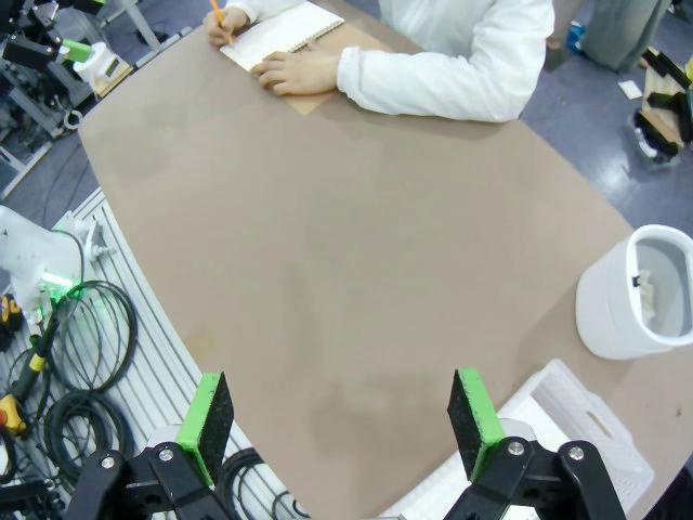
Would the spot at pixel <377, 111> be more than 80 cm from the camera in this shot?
No
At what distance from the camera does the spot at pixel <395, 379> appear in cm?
It's 45.5 cm away.
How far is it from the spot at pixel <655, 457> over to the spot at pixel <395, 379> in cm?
Close to 39.9 cm.
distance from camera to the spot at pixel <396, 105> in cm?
Maybe 54.4 cm.
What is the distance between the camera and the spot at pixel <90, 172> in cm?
The camera is 175.1 cm from the spot at pixel <90, 172>.
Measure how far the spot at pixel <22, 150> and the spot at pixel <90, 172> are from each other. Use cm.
About 86.2 cm, straight-line.
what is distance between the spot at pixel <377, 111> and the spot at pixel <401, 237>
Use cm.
My estimate is 20.9 cm.
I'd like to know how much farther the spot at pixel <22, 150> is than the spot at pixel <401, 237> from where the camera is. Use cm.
My estimate is 138.7 cm.
